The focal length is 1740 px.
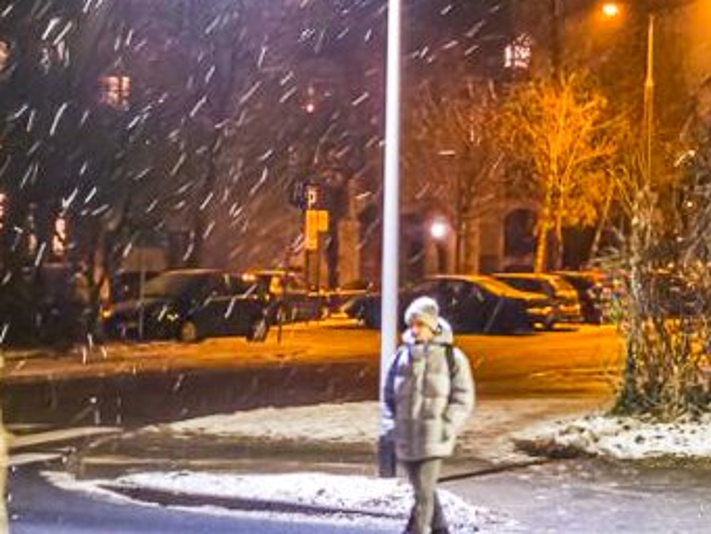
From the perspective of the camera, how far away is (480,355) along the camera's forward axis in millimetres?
35540

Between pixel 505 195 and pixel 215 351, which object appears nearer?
pixel 215 351

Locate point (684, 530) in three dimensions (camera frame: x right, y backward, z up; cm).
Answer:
(247, -1301, -200)

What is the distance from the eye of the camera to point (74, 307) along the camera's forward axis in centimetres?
3809

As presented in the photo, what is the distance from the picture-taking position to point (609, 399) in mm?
23759

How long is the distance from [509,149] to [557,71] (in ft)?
9.62

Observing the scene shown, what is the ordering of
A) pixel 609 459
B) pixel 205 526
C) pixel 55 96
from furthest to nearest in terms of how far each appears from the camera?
pixel 55 96 → pixel 609 459 → pixel 205 526

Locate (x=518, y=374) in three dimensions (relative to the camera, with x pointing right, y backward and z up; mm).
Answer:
(2808, -30160, -1864)

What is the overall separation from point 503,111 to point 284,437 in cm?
3345

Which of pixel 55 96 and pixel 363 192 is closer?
pixel 55 96

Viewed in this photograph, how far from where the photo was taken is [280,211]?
5513 cm

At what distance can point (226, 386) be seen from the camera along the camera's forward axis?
29011mm

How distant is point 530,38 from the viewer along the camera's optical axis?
5603 cm

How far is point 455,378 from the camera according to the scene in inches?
441

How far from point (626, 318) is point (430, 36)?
124 ft

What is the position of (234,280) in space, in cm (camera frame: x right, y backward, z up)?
(-286, -4329, -32)

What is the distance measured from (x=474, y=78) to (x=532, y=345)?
743 inches

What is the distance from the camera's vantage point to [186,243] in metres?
49.7

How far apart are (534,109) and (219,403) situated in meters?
27.8

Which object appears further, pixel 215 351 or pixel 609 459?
pixel 215 351

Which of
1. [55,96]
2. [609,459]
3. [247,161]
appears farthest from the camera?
[247,161]

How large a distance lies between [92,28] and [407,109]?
14.8 meters

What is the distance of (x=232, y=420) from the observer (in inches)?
857
